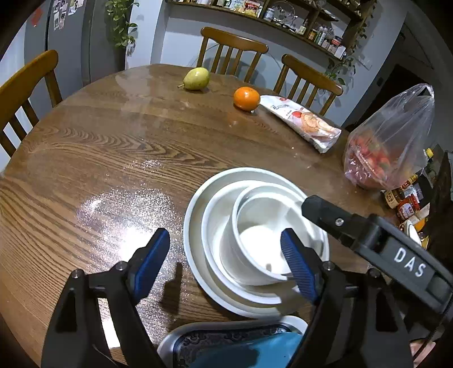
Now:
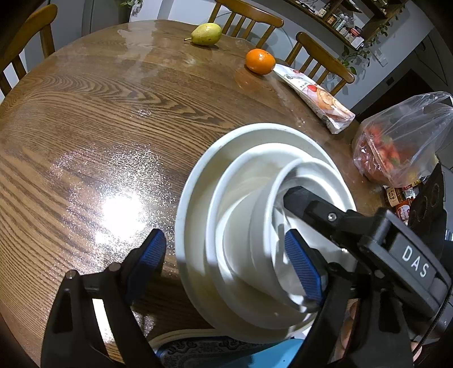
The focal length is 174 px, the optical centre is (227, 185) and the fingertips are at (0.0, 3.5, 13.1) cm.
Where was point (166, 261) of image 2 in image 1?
[182, 275]
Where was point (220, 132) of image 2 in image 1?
[215, 172]
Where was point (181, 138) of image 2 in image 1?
[185, 181]
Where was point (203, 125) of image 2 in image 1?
[201, 169]
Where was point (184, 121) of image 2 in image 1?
[186, 167]
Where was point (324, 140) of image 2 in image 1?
[313, 162]
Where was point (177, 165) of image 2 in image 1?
[183, 203]
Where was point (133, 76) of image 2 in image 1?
[139, 129]
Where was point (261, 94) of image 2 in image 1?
[249, 130]
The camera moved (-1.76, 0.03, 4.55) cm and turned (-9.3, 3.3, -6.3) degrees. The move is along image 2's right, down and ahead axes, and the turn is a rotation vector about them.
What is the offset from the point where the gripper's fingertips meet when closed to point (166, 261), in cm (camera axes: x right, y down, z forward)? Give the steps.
Same point in image 1: (182, 275)
Lens distortion: too large to triangulate
Depth ≈ 11.1 cm
Right of the camera ≈ -4.4 cm
Down from the camera ≈ 5.5 cm
Offset = (right, down, depth) - fingertips = (-4.4, 5.5, 11.1) - (0.0, 3.5, 13.1) = (-4.4, 2.0, -2.0) cm
Between the fingers? maybe
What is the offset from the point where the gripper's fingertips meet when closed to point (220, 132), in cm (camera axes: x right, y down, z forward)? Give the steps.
Same point in image 1: (215, 172)
Lens distortion: small
With the camera's turn undone = (215, 172) rotated by (9.3, -3.3, 6.3) degrees = (208, 141)
Parallax in x = 208 - 220 = -12 px
Pixels from centre = 208 - 227 = -19 px
Depth = (focal length × move right - pixels from centre × move ahead) / parallax = (174 × (-1.76) - (-19) × 4.55) / (-12) = (-306.24 - (-86.45)) / (-12) = -219.79 / (-12) = 18.3 cm
Right of the camera ≈ -0.8 cm
Down from the camera ≈ -5.8 cm
Offset = (right, down, depth) - fingertips = (-0.8, -5.8, 18.3) - (0.0, 3.5, 13.1) = (-0.8, -9.3, 5.2) cm
Between the fingers? no
